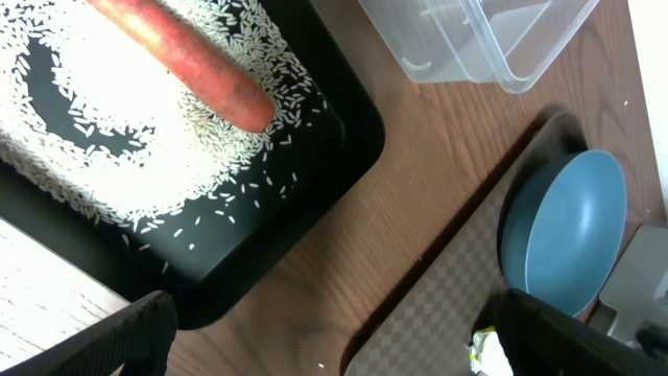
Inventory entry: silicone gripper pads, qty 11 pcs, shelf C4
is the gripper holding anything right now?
No, its jaws are wide open and nothing is held between them.
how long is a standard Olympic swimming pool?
An Olympic swimming pool is 50 metres long.
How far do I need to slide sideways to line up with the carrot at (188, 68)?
Left by 8.0 centimeters
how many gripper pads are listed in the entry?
11 pcs
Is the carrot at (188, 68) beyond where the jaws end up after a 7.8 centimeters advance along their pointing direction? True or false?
True
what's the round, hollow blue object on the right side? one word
Cup
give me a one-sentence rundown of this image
A wooden table seen from above with a black tray of white grains and an orange-red stick-shaped item, a clear plastic container, a blue cup and a grey checkered mat, with black gripper fingers at the bottom edge.
